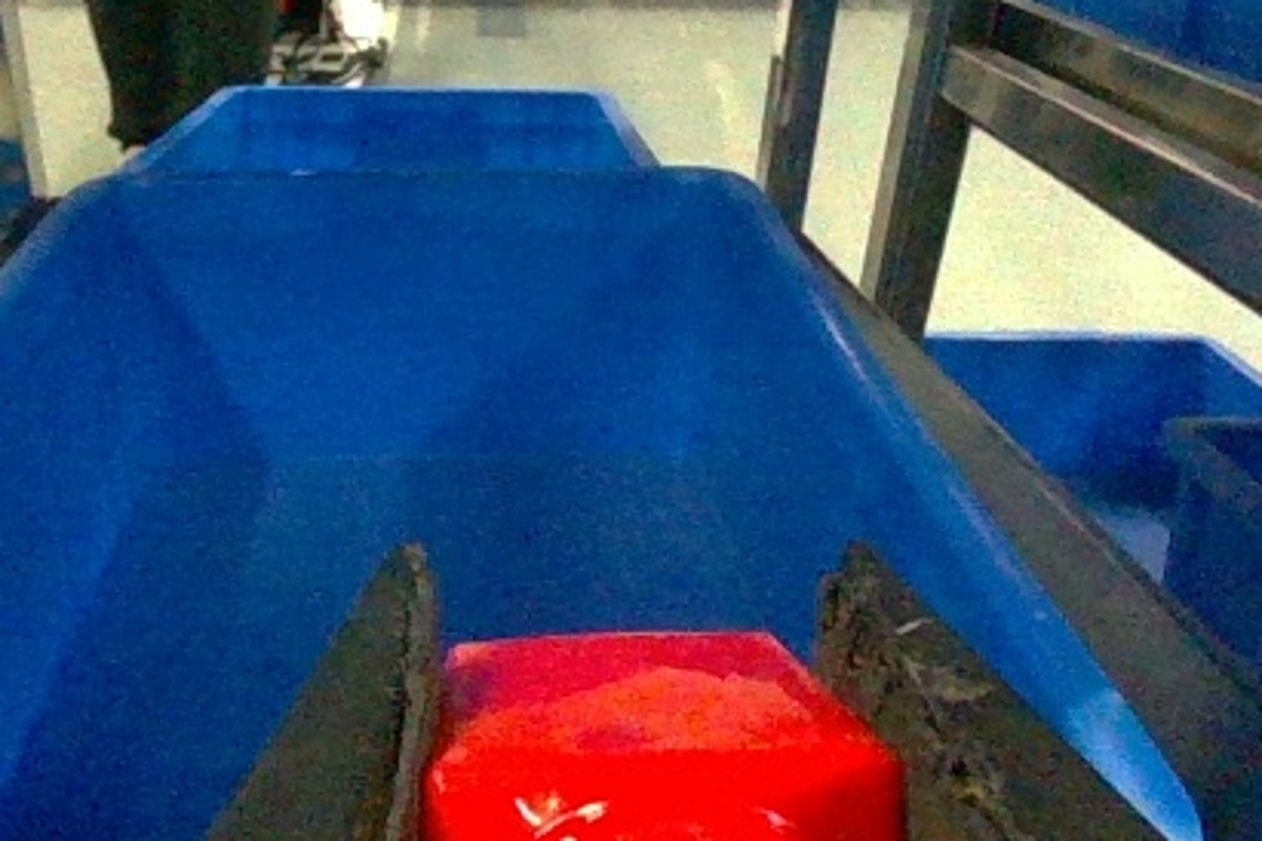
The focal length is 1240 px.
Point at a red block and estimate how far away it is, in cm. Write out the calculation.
Location: (658, 811)
Edges: (428, 813), (901, 813)
Size in the image = 901 − 428 = 473 px
Actual size ≈ 2.8 cm
Distance from the camera = focal length × actual size / size in the image = 1240 × 2.8 / 473 = 7.3 cm
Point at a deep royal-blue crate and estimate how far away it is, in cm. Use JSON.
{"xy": [277, 443], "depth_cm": 66.2}
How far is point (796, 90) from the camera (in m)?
1.030
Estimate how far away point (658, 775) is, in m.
0.076
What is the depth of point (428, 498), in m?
0.634
